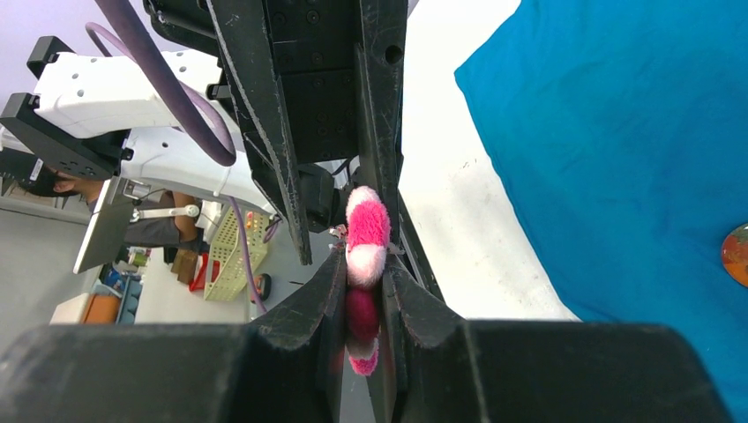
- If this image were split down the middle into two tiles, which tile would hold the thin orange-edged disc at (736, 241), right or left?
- Right
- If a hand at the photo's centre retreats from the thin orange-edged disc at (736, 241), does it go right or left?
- Left
